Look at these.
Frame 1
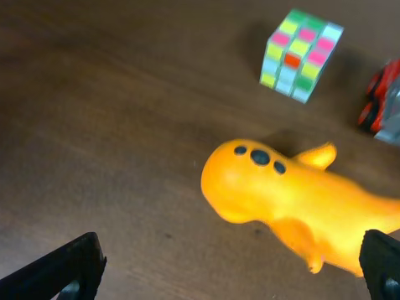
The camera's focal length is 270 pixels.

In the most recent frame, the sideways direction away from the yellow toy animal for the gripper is left.
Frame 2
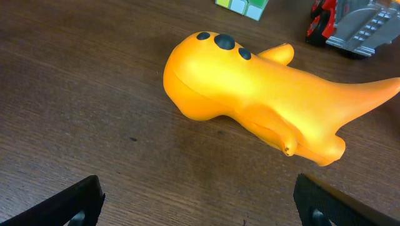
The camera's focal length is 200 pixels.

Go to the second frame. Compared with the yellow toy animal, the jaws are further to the left in the image.
